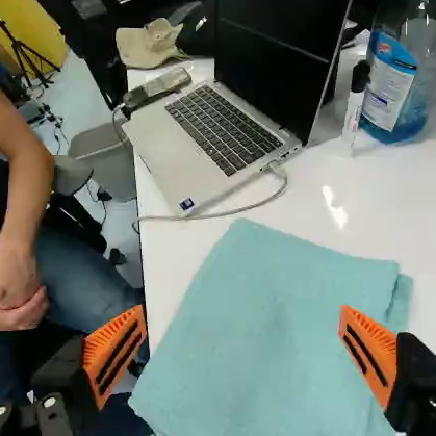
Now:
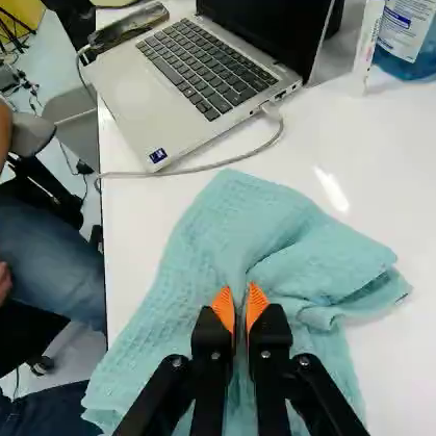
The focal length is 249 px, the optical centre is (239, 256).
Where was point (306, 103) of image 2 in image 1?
[305, 161]
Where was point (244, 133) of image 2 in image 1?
[255, 186]
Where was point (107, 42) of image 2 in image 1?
[140, 102]
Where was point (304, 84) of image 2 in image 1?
[303, 146]
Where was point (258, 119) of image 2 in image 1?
[267, 174]
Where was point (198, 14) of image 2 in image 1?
[216, 81]
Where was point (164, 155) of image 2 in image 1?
[192, 204]
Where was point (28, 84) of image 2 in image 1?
[53, 117]
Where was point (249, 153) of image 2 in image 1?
[259, 203]
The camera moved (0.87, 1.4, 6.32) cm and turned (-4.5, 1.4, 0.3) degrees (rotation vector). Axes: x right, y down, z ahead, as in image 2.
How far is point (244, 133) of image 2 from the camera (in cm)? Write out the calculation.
Match in image 1: (255, 186)
Lens distortion: small
Without the rotation = (255, 186) rotated by (4.5, -1.4, -0.3) degrees = (249, 164)
Shift in y = 164 - 133 = 31 px
Pixels from centre = 164 - 256 = -92 px
Depth = (focal length × move down - pixels from centre × move ahead) / shift = (249 × 1.4 - (-92) × 6.32) / 31 = (348.6 - (-581.44)) / 31 = 930.04 / 31 = 30.0 cm
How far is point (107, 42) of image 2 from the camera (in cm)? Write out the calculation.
Match in image 1: (140, 102)
Lens distortion: too large to triangulate
Depth by eye ≈ 45.1 cm
